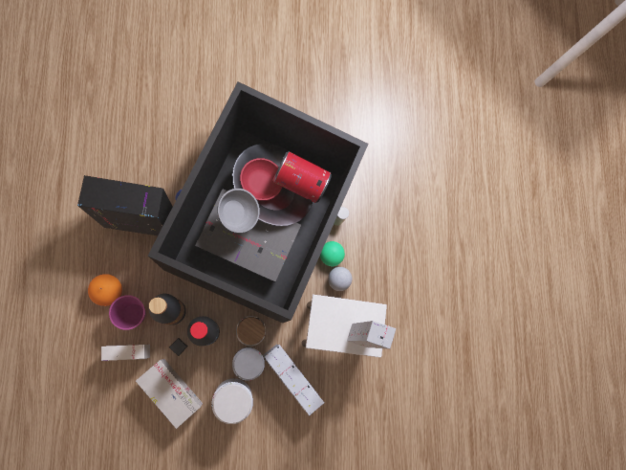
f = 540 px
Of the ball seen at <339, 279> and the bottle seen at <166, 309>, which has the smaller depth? bottle
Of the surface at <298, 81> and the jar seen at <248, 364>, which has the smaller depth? jar seen at <248, 364>
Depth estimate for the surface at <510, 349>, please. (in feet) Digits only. 4.3
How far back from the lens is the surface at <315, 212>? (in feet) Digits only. 4.3
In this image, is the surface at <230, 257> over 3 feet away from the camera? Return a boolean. true
